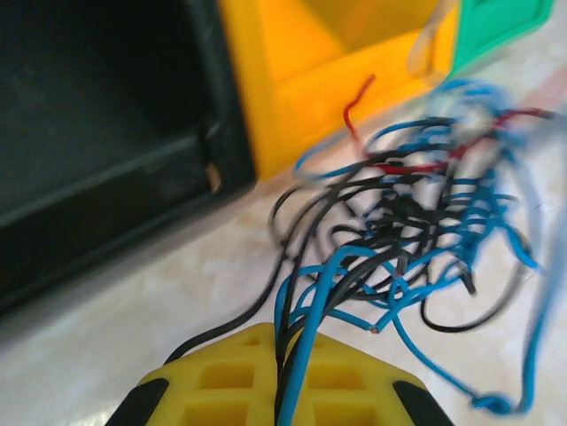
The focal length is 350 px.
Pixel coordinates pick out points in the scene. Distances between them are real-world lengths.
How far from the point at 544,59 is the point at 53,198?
0.336 metres

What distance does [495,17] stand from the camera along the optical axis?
18.1cm

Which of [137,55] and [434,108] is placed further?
[434,108]

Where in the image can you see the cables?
[408,221]

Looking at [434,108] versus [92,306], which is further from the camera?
[434,108]

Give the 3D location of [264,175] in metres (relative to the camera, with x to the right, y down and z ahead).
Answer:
(-0.004, -0.014, 0.119)

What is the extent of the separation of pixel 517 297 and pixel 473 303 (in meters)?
0.028

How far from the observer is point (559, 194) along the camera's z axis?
0.207m

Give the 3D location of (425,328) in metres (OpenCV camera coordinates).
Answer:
(0.063, 0.048, 0.148)

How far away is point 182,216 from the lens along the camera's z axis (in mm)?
104

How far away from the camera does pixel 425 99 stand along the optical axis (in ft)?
0.675

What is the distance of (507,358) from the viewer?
15.3 cm

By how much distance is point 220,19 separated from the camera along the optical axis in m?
0.089

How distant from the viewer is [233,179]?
0.110m

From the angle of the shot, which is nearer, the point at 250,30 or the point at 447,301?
the point at 250,30

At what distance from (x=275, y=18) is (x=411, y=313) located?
0.550 ft

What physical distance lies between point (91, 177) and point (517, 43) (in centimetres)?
31.3

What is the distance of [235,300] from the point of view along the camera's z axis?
130mm
